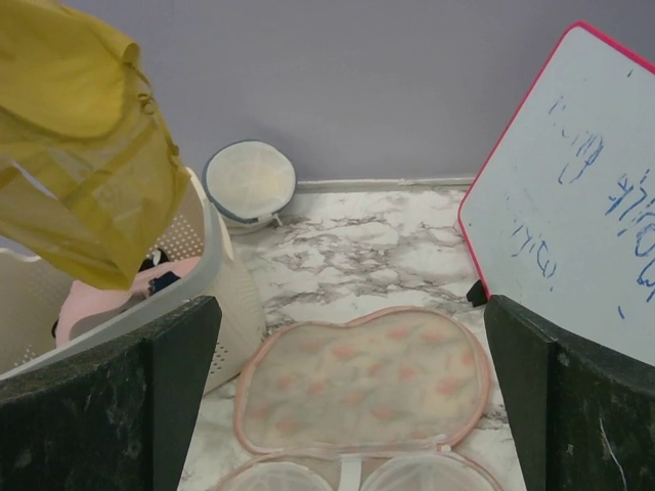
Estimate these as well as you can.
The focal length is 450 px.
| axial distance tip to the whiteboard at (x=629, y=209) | 18.5 cm. |
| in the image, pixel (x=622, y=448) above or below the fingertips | Below. |
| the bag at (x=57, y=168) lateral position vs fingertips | 23.4 cm left. |
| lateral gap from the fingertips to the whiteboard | 23.3 cm right. |
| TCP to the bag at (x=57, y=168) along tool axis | 18.8 cm. |
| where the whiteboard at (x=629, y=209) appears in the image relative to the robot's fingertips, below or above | Above. |
